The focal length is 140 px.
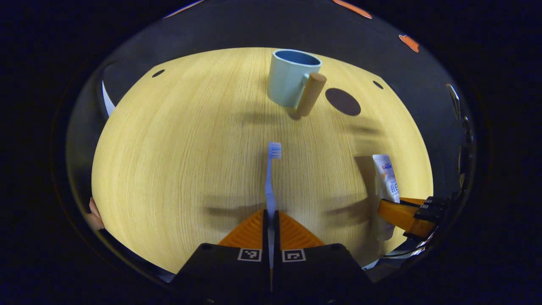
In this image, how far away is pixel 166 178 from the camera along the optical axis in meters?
0.168

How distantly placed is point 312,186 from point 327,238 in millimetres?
100

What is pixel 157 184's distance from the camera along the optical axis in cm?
16.3

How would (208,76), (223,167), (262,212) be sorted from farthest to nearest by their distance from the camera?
1. (208,76)
2. (223,167)
3. (262,212)

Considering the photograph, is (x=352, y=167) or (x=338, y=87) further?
(x=338, y=87)

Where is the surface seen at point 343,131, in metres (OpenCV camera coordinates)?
(0.138, -0.051, 0.228)

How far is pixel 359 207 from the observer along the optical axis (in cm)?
17.5

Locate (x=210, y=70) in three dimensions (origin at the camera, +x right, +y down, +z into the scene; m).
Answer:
(-0.160, -0.256, 0.269)

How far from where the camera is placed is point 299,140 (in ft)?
0.695

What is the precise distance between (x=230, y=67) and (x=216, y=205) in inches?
14.31

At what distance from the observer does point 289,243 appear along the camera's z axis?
0.080 metres

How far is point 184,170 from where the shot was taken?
6.98 inches

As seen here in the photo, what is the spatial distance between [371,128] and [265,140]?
24.5cm

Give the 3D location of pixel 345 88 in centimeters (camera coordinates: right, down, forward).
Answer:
(20.6, -21.0, 29.0)

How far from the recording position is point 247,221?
0.111 metres

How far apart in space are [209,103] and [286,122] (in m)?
0.156

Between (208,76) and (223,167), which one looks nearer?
(223,167)

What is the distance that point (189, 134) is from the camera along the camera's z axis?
200 mm

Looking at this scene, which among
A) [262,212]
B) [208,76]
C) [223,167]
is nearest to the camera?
[262,212]

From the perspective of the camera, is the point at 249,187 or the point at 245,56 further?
the point at 245,56

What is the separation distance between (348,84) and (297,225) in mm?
422

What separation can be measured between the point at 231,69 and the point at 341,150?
340mm

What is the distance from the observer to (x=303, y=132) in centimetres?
21.8
